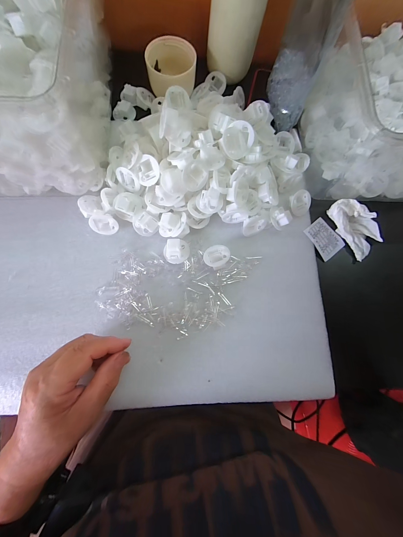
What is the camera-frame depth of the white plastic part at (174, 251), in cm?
27.1
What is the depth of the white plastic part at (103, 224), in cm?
27.1
